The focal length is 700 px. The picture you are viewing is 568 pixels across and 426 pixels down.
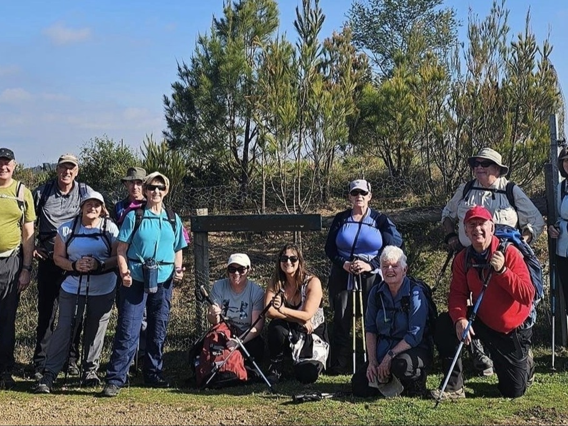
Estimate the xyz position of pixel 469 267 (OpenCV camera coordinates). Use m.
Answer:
(1.38, 0.41, 5.33)

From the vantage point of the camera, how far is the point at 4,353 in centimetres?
597

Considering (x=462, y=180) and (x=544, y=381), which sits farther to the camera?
(x=462, y=180)

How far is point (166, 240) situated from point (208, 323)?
1.50m

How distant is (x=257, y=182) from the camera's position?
11.2 m

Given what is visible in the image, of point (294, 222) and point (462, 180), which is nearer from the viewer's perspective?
point (294, 222)

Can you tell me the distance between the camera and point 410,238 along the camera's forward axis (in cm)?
836

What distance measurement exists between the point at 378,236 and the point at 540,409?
72.6 inches

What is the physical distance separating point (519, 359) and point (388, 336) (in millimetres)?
976

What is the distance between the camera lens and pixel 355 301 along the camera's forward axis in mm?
6190

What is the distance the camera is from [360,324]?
22.1ft

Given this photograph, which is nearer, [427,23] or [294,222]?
[294,222]

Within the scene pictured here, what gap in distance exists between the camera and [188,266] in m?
9.42

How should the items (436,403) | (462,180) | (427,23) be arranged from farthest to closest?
(427,23) > (462,180) > (436,403)

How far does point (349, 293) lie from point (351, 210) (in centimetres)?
72

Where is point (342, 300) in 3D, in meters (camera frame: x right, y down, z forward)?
(0.50, 0.76, 6.15)

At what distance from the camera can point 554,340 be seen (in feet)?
21.7

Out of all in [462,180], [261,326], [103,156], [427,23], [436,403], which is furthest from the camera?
[427,23]

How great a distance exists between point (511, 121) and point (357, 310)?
156 inches

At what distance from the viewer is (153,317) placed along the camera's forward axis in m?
5.86

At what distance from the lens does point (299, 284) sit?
6086 millimetres

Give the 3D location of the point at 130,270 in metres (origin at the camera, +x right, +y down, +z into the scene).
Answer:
(-1.26, 0.47, 5.67)

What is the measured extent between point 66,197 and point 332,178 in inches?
226
